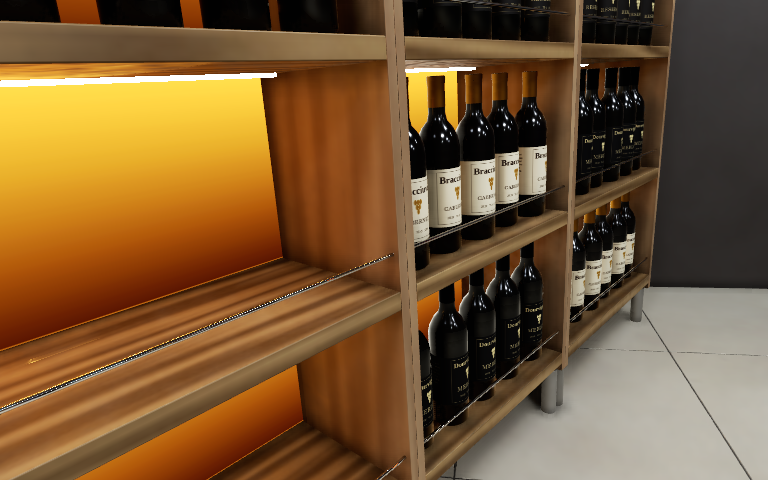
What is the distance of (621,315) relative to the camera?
1776mm

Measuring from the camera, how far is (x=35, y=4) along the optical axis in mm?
412

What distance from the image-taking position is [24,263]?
2.128ft

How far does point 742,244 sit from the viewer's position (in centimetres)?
188.4

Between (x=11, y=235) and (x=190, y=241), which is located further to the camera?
(x=190, y=241)

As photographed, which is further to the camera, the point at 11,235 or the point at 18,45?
the point at 11,235

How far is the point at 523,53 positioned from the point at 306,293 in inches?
22.02

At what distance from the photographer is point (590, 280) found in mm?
1412

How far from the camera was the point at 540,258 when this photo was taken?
1.209 metres

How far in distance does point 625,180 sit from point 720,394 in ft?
1.978

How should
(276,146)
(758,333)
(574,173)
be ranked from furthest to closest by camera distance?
(758,333)
(574,173)
(276,146)

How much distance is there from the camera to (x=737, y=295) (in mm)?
1872

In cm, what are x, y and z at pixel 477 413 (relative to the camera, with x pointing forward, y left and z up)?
(102.7, -18.8, -34.8)

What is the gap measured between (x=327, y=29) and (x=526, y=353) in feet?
2.855

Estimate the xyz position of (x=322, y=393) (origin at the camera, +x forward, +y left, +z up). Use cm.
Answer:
(96.5, 11.6, -28.9)

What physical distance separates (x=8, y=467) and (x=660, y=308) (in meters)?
1.891

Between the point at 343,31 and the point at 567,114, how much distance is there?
585 millimetres

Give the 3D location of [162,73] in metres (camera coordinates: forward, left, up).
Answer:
(0.621, 0.269, 0.202)

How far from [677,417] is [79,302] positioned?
1.294 meters

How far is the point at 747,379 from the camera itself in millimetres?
1368

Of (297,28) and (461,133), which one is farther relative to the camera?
(461,133)

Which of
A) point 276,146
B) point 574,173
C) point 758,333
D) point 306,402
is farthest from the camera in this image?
point 758,333

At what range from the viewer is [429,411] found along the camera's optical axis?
3.006 feet
